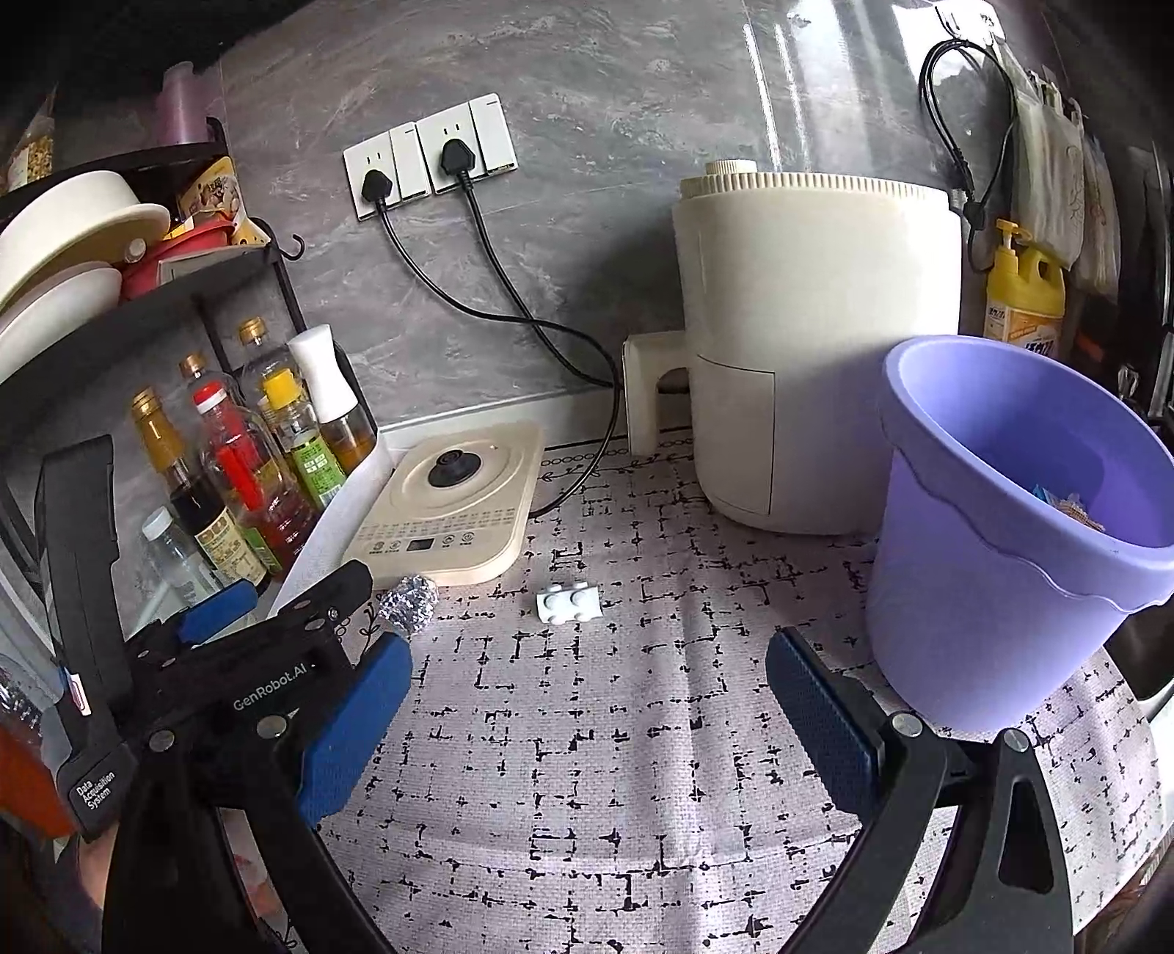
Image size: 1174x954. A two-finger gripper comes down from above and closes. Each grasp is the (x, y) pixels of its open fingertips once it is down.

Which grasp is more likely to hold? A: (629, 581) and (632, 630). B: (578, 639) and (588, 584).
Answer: B

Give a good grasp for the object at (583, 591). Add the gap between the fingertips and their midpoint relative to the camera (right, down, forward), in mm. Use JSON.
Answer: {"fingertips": [[531, 616], [612, 603]], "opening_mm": 57, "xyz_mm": [-10, 73, 305]}

